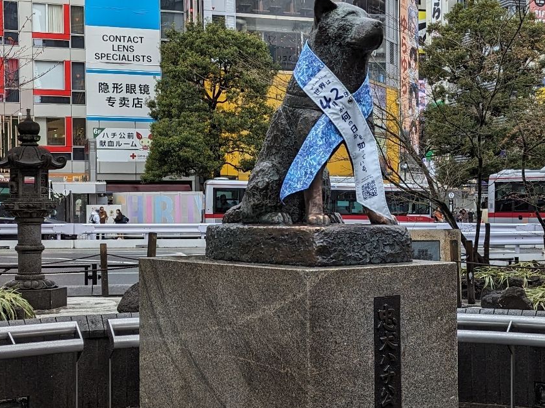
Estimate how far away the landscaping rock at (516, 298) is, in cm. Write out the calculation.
Opposite edges: (495, 303), (532, 304)
True size ≈ 36.7 cm
Size in the image = sqrt((532 - 495)^2 + (304 - 303)^2) = 37 px
Focal length ≈ 830 px
Depth = focal length * true size / size in the image = 830 * 36.7 / 37 = 823.3 cm
